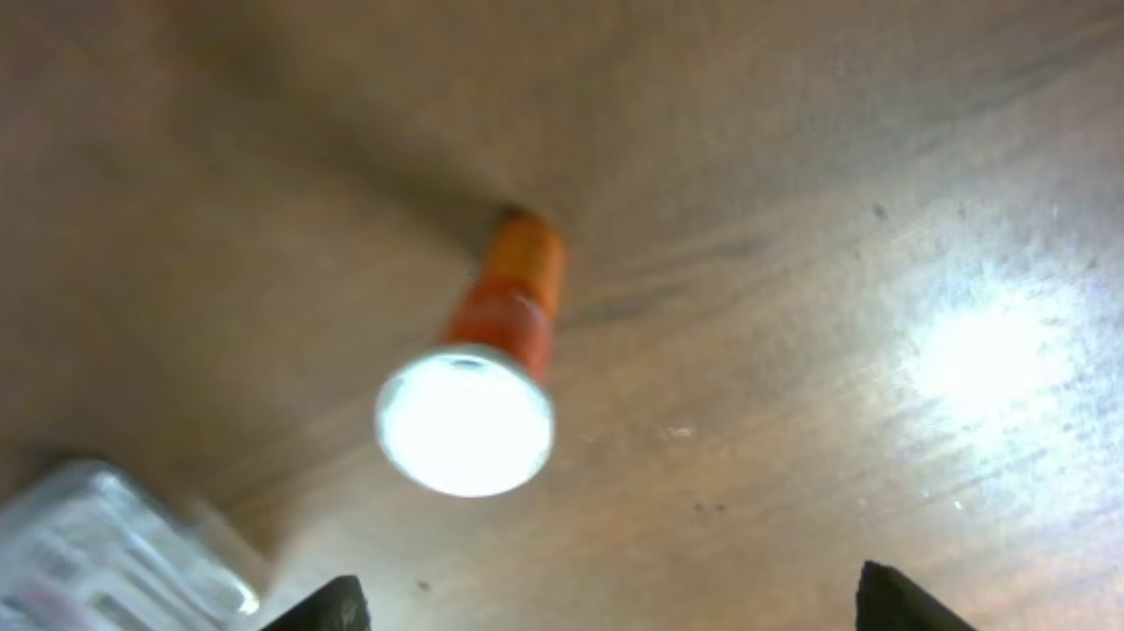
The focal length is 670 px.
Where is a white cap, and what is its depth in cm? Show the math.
Position in the image: (465, 420)
Edges: (407, 366), (523, 482)
Apparent span = √((523 − 407)² + (482 − 366)²) = 164 px
True span ≈ 3.5 cm
Distance from the camera = focal length × true span / apparent span = 670 × 3.5 / 164 = 14.3 cm
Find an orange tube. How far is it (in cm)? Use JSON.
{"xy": [506, 294], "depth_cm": 18.5}
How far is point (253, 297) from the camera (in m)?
0.272
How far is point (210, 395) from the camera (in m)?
0.291
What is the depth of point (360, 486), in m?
0.311
